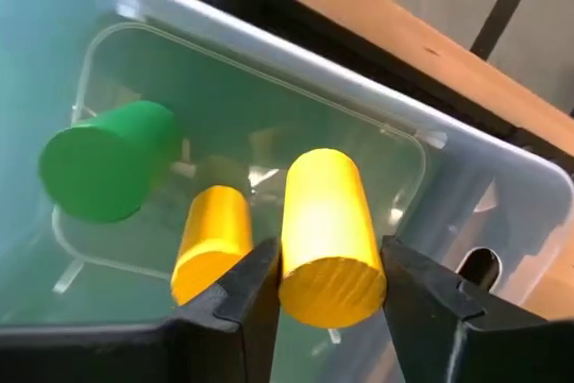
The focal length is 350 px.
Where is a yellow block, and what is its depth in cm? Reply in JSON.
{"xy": [323, 236], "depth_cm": 9.0}
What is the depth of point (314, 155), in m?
0.128
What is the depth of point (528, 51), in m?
1.214
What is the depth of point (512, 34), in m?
1.182
